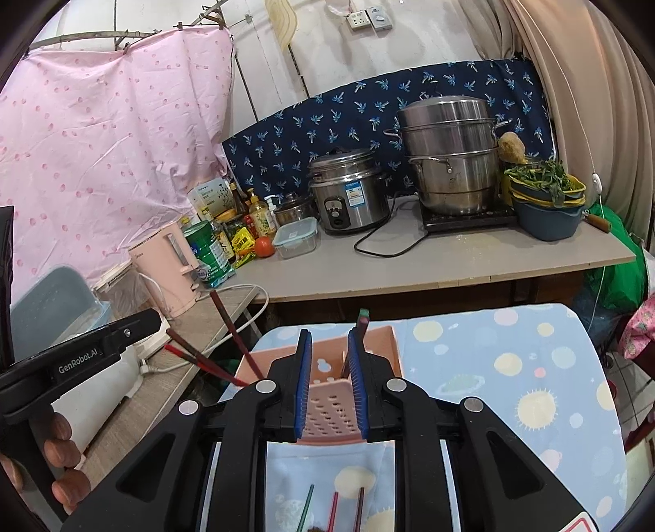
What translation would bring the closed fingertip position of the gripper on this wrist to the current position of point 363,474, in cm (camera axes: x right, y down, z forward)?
(4.1, 21.3, 11.3)

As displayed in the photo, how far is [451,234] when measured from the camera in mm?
643

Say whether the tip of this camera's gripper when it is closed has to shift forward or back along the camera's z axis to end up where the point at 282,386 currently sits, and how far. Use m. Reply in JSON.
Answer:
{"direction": "back", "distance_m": 0.047}

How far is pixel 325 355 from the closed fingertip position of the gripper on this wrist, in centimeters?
17.6

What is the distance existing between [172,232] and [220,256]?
22.0 centimetres

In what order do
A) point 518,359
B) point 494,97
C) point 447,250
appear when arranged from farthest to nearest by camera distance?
point 494,97 → point 447,250 → point 518,359

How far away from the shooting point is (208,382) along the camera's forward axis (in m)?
0.596

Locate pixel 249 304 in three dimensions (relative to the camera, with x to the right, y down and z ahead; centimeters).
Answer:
(-21.5, 8.0, 66.0)

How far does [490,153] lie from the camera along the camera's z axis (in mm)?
507

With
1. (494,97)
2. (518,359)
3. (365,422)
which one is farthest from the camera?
(494,97)

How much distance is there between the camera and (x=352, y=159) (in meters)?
0.721

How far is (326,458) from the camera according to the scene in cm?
27.7

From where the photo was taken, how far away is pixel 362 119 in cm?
85.2

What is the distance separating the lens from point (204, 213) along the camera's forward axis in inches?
34.02

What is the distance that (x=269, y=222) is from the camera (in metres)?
1.019

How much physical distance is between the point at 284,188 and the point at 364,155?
20.72 inches

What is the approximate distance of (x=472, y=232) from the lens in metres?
0.616

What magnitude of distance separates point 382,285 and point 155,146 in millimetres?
980

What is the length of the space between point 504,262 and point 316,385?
483 millimetres

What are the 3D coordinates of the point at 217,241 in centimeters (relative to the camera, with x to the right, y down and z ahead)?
(-37.8, -11.4, 80.2)

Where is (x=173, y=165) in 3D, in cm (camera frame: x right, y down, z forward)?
(-63.8, -44.8, 82.9)

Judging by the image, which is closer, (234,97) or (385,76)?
(385,76)

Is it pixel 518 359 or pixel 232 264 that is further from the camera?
pixel 232 264

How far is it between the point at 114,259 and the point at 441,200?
3.244ft

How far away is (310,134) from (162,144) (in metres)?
0.625

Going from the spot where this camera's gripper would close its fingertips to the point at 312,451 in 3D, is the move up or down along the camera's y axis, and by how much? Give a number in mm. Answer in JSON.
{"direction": "down", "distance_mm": 211}

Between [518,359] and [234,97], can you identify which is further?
[234,97]
